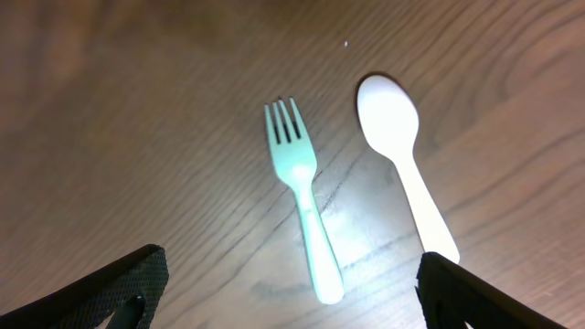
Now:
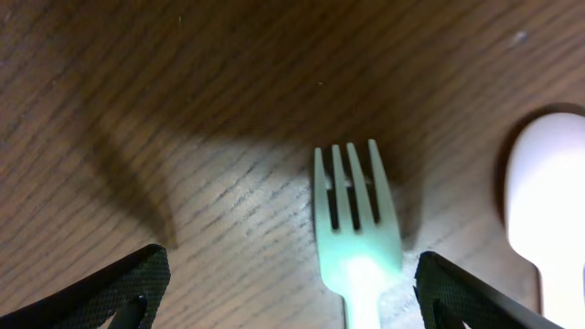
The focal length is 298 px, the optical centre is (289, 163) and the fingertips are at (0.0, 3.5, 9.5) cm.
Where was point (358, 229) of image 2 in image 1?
[290, 142]
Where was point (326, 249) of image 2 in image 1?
[276, 155]
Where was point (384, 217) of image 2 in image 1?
[302, 135]
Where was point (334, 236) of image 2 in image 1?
[279, 147]
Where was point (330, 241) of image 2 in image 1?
[277, 150]
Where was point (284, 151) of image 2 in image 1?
[249, 109]
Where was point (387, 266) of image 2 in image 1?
[310, 162]
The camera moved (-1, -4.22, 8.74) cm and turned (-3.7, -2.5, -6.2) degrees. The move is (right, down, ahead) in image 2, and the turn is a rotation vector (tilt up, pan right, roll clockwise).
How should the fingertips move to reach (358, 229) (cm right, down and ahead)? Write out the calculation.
Same point in image 1: (290, 142)
Lens distortion: small
Without the rotation = (290, 142) rotated by (3.7, 2.5, 6.2) degrees = (306, 123)
Disparity in y = 123 - 229 = -106 px
Pixels from centre = 123 - 163 = -40 px
Depth = (focal length * move down - pixels from centre * move ahead) / disparity = (298 * (-4.22) - (-40) * 8.74) / (-106) = (-1257.56 - (-349.6)) / (-106) = -907.96 / (-106) = 8.6 cm
Right of the camera = (x - centre x) * depth / focal length = (358 - 289) * 8.6 / 298 = 2.0 cm
Down from the camera = (y - centre y) * depth / focal length = (229 - 163) * 8.6 / 298 = 1.9 cm
Offset = (right, down, depth) - fingertips = (2.0, 1.9, 8.6) - (0.0, 3.5, 9.5) = (2.0, -1.6, -0.9) cm
Would the fingertips close on that exact spot? maybe
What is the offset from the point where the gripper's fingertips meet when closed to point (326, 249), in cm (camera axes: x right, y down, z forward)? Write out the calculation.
Same point in image 1: (276, 155)
Lens distortion: small
Without the rotation = (276, 155) rotated by (3.7, 2.5, 6.2) degrees = (291, 135)
Disparity in y = 135 - 249 = -114 px
Pixels from centre = 135 - 163 = -28 px
Depth = (focal length * move down - pixels from centre * move ahead) / disparity = (298 * (-4.22) - (-28) * 8.74) / (-114) = (-1257.56 - (-244.72)) / (-114) = -1012.84 / (-114) = 8.9 cm
Right of the camera = (x - centre x) * depth / focal length = (326 - 289) * 8.9 / 298 = 1.1 cm
Down from the camera = (y - centre y) * depth / focal length = (249 - 163) * 8.9 / 298 = 2.6 cm
Offset = (right, down, depth) - fingertips = (1.1, 2.6, 8.9) - (0.0, 3.5, 9.5) = (1.1, -0.9, -0.6) cm
Would the fingertips close on that exact spot? maybe
